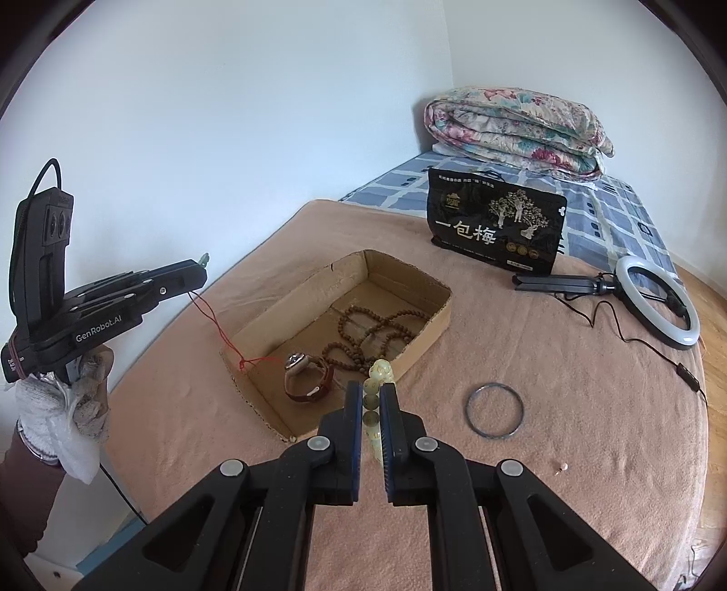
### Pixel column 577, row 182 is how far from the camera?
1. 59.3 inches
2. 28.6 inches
2

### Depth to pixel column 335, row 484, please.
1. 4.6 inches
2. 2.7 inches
2

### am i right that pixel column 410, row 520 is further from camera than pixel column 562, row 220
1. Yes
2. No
2

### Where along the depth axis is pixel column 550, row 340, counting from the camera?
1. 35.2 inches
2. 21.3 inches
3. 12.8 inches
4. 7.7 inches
3

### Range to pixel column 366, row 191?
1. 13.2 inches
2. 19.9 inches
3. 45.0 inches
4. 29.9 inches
4

